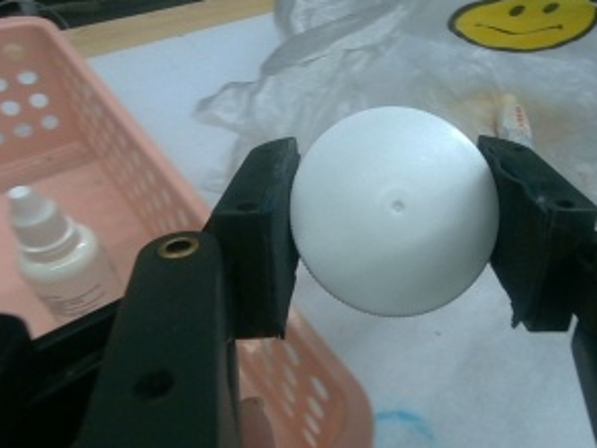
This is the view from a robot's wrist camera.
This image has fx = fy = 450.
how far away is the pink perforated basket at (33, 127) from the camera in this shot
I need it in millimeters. ~274 millimeters
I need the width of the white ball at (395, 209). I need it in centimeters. ~3.7 centimeters
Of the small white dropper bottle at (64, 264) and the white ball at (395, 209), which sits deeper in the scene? the small white dropper bottle
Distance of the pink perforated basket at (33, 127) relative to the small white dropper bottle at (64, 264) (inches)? ~5.8 inches
